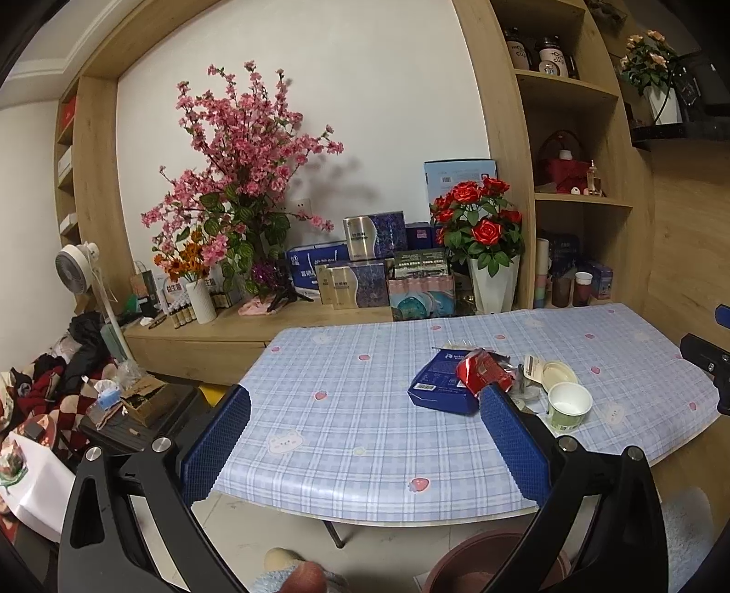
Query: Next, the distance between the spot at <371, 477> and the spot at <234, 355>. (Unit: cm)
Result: 82.9 cm or so.
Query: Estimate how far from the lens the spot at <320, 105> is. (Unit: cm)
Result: It's roughly 97.9 cm from the lens.
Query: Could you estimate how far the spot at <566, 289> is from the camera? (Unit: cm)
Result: The spot at <566, 289> sits about 78.3 cm away.
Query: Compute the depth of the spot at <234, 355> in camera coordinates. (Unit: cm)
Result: It's 100.5 cm away.
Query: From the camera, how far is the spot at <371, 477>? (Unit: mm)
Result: Maybe 358 mm.
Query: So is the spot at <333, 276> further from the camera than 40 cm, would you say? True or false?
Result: True
